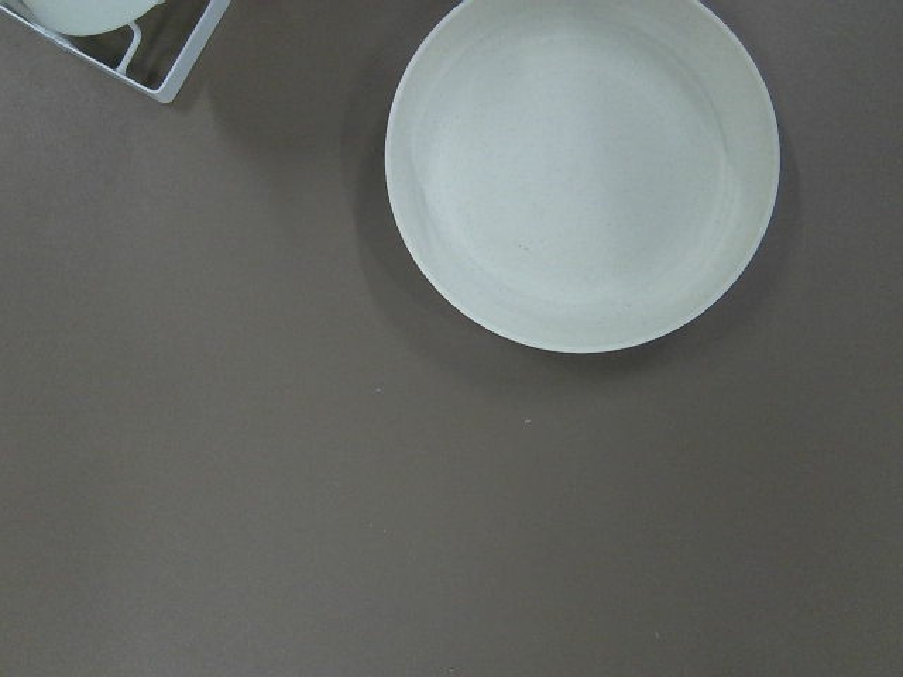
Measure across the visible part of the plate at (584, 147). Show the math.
True span: about 20.0 cm
Edge pixels: (387, 176), (778, 176)
Span in pixels = 778 - 387 = 391 px
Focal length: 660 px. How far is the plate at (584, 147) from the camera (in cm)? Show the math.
Distance from the camera = focal length * true span / span in pixels = 660 * 20.0 / 391 = 33.8 cm
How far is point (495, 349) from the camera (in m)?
0.358
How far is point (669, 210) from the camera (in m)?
0.354
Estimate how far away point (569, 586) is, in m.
0.352
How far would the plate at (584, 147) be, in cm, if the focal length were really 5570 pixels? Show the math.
Distance from the camera = focal length * true span / span in pixels = 5570 * 20.0 / 391 = 284.9 cm
